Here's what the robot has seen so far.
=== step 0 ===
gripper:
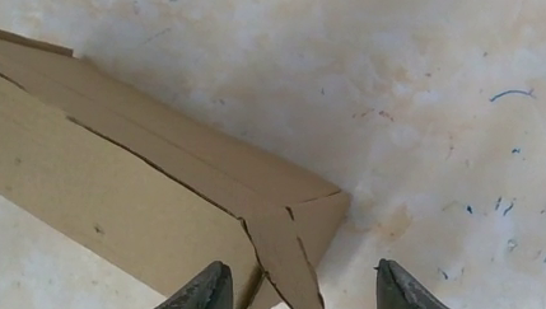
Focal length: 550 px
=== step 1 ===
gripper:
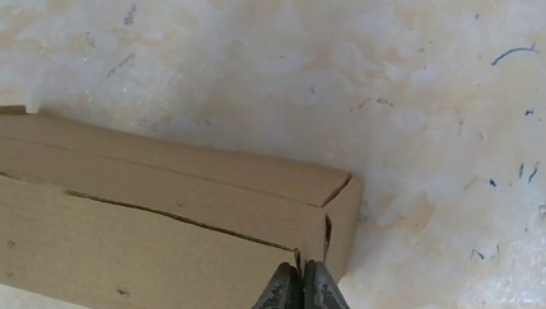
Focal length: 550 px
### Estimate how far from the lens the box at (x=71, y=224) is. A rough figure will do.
I'd estimate 191 millimeters.

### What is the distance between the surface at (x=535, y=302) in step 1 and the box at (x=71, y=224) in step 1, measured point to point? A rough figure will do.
Looks like 200 millimeters.

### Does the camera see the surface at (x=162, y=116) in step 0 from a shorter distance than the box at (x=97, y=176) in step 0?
No.

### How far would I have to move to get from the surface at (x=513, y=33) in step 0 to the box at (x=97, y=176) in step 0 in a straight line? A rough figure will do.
That's roughly 200 millimeters.

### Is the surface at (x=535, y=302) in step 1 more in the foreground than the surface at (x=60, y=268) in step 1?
No.

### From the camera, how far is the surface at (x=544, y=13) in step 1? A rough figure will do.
Its depth is about 240 millimeters.

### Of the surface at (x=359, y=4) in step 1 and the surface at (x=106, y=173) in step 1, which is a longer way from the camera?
The surface at (x=359, y=4) in step 1, it's more distant.

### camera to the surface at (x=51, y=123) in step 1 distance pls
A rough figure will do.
284 millimeters or so.

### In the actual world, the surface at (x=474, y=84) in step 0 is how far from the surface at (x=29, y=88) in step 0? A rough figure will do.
Close to 197 millimeters.

